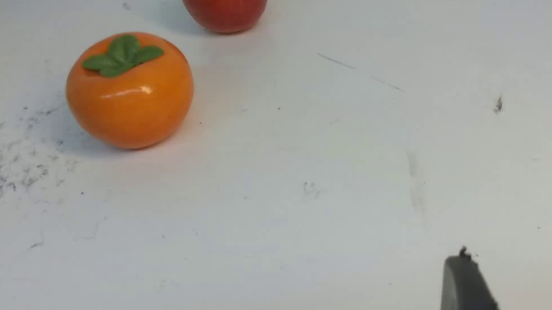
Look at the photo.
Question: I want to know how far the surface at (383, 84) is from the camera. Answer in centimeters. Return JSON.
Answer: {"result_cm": 37.7}

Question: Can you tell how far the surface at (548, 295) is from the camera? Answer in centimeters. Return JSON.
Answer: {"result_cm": 23.3}

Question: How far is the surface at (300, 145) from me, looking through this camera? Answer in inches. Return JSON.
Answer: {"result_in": 13.4}

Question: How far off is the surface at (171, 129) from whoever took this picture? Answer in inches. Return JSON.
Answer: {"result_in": 13.6}

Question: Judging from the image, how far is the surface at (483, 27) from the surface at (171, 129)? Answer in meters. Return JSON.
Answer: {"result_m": 0.263}

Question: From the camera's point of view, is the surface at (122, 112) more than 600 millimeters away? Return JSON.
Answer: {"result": false}

